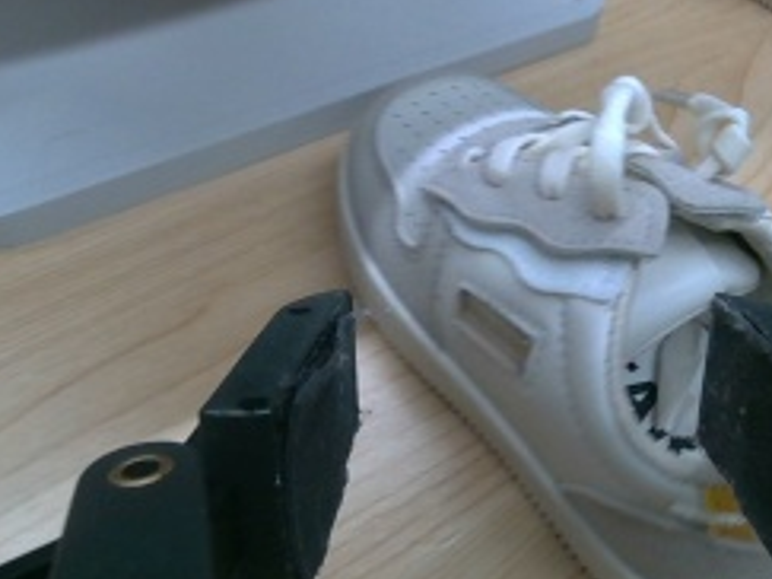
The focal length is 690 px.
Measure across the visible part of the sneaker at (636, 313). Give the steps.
Physical span ≈ 7.7 cm
Endpoints: (489, 441), (763, 204)
Span in the image = √((763 − 489)² + (441 − 204)²) = 362 px
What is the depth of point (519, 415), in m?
0.145
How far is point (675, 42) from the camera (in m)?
0.277
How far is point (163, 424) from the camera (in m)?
0.167
